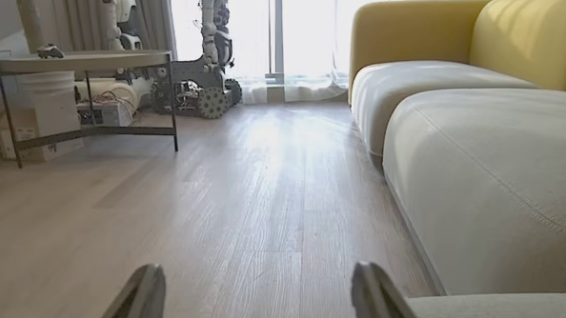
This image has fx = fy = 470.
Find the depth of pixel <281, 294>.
1.025 m
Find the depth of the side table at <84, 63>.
2.045 m
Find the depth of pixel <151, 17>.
3.591 m
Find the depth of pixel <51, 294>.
1.034 m
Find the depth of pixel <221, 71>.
3.307 m
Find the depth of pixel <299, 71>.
3.916 m
